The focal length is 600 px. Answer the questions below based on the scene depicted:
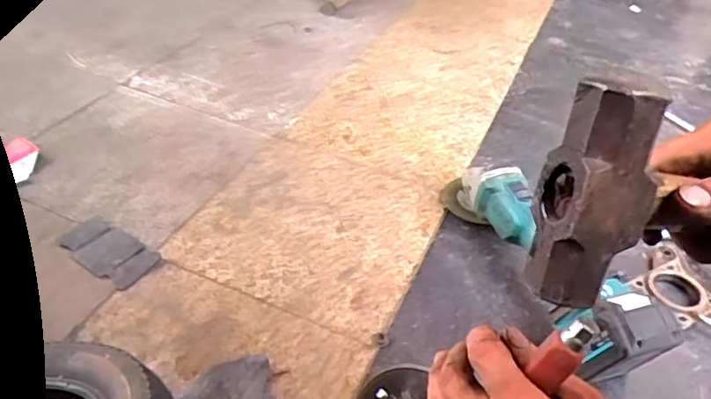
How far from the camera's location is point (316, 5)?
133.5 centimetres

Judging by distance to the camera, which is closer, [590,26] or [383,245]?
[383,245]

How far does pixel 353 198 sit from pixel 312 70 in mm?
357

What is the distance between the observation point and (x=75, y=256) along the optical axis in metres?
0.716

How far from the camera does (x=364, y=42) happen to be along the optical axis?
1232 mm

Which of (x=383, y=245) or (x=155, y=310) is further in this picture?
(x=383, y=245)

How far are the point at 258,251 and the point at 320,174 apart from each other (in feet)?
0.596

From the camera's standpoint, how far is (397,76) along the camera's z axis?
1.151 m

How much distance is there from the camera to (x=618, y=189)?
0.299m

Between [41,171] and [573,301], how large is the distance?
2.437 ft

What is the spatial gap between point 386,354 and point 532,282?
0.361 metres

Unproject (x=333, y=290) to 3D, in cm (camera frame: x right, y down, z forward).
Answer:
(-2.7, 11.0, 72.1)

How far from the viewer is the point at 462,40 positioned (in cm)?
132.3

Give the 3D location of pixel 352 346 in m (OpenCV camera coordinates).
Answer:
(-0.003, 0.163, 0.662)

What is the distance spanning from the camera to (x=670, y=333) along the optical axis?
0.582 metres

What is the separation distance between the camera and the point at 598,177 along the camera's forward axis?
0.970ft

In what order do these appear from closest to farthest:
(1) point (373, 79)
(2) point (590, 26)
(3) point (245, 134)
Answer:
(3) point (245, 134), (1) point (373, 79), (2) point (590, 26)

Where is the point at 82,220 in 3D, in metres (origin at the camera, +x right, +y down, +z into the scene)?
(-0.350, 0.027, 0.768)

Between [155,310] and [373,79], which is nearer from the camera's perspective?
[155,310]

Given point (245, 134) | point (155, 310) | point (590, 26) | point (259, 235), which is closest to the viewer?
point (155, 310)

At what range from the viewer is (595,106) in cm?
29.5

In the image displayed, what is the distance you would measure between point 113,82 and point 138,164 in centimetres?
23.2

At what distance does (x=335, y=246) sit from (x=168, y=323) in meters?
0.227
